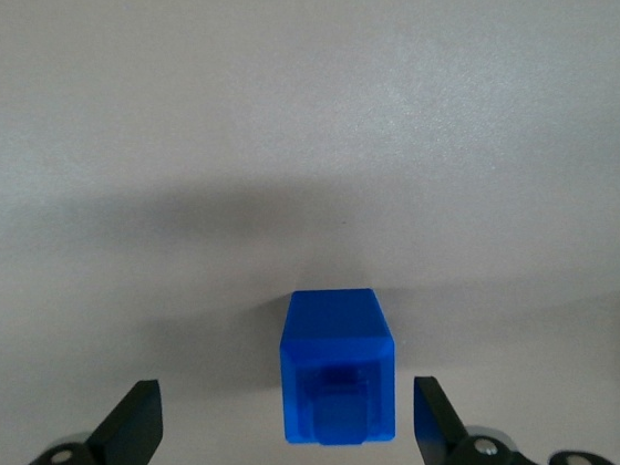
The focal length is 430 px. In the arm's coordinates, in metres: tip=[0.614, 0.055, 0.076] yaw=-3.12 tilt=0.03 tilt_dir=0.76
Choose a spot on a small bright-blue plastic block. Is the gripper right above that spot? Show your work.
Small bright-blue plastic block: pixel (337, 350)
Where the gripper would land: (295, 353)
Offset right in the image ≈ 0.017 m
Offset up in the image ≈ 0.001 m
Image right, in the arm's axes = (cos(yaw), sin(yaw)) = (cos(-3.12), sin(-3.12)) = (-1.000, -0.022)
Image up, in the arm's axes = (-sin(yaw), cos(yaw)) = (0.022, -1.000)
Move = offset right * image right + offset up * image up = 0.017 * (-1.000, -0.022) + 0.001 * (0.022, -1.000) = (-0.017, -0.001) m
Target = tip + move = (0.614, 0.055) + (-0.017, -0.001) = (0.597, 0.054) m
Distance to move = sqrt((-0.017)^2 + (-0.001)^2) = 0.017 m
Lined up (within 0.02 m)? 0.017 < 0.02, so yes
